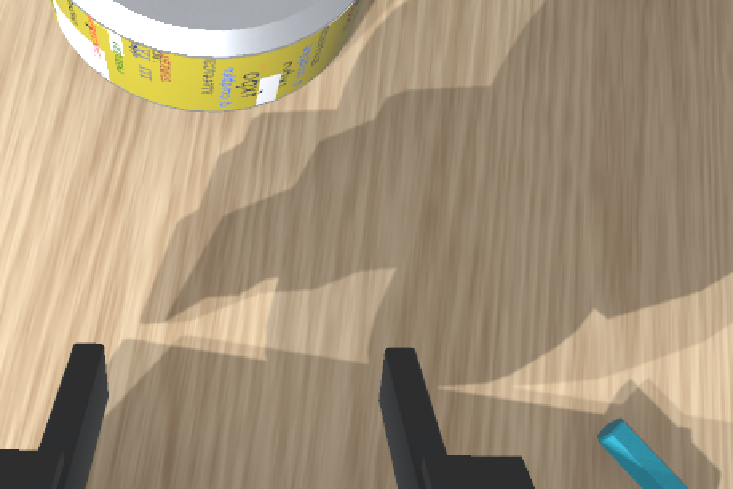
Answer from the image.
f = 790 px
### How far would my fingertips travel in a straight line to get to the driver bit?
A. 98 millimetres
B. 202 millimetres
A.

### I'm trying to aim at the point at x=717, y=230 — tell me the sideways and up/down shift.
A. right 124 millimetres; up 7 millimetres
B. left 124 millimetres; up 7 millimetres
A.

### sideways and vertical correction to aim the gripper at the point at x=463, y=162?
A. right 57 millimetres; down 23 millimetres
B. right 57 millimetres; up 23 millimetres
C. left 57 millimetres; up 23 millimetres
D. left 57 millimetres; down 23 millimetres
B.

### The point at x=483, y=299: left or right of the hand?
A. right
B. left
A.

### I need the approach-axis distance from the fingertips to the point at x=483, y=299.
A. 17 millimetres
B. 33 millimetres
B.

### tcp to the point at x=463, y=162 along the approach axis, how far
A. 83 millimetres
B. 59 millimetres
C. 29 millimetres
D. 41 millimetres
B.

